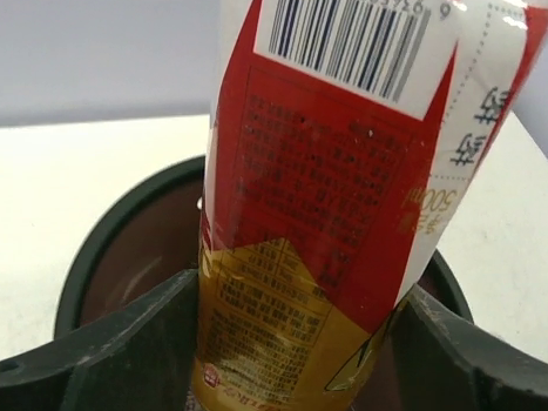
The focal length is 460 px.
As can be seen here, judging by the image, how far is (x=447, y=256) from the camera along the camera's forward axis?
0.57 meters

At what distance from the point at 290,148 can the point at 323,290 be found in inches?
1.42

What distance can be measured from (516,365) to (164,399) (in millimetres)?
80

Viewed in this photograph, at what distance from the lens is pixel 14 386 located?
58mm

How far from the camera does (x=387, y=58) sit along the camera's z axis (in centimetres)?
7.9

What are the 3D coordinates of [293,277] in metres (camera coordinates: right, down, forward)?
(0.005, 0.017, 0.111)

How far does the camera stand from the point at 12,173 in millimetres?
483

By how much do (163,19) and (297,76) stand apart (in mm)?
436

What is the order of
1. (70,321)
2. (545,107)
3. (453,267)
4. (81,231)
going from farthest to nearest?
(545,107) > (453,267) > (81,231) > (70,321)

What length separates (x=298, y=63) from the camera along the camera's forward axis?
8.6cm

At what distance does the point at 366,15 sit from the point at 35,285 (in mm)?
430

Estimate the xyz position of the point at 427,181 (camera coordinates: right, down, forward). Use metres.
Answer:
(0.031, -0.005, 0.090)

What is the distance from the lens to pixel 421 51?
7.7 centimetres

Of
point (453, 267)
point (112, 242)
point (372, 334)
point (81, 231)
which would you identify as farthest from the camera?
point (453, 267)

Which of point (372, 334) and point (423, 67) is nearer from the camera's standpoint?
point (423, 67)

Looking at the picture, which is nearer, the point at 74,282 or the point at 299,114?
the point at 299,114

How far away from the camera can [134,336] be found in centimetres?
9.4

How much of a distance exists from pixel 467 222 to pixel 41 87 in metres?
0.54

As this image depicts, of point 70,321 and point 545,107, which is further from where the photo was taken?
point 545,107

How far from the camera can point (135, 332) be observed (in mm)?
95

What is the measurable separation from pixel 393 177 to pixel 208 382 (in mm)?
91

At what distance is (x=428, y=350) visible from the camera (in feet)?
0.31

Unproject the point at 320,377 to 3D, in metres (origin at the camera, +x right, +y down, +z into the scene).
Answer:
(0.013, 0.049, 0.127)
